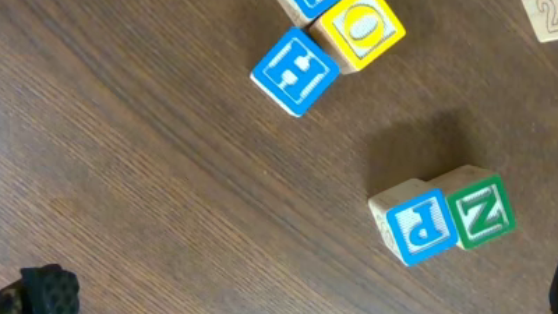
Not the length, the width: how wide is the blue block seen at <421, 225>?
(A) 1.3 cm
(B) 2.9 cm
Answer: (B)
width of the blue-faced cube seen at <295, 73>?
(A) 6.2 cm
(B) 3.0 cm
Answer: (B)
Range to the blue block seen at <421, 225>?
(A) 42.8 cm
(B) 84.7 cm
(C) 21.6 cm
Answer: (C)
